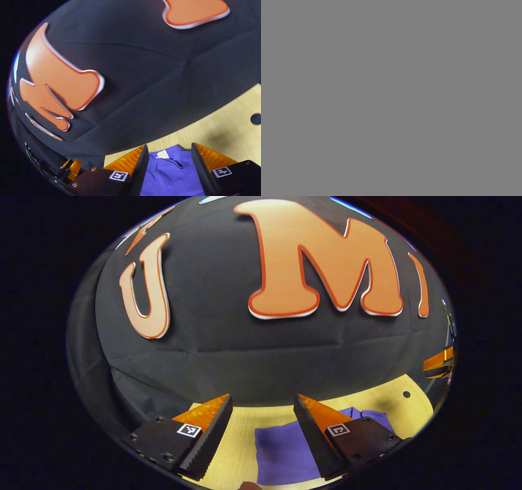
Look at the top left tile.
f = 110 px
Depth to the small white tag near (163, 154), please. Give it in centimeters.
37.9 cm
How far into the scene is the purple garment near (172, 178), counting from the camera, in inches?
10.2 in
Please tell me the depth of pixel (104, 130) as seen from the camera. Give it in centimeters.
36.6 cm
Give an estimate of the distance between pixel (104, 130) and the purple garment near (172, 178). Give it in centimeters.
31.6 cm
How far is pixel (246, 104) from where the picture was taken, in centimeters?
23.4 cm
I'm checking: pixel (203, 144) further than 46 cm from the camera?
no
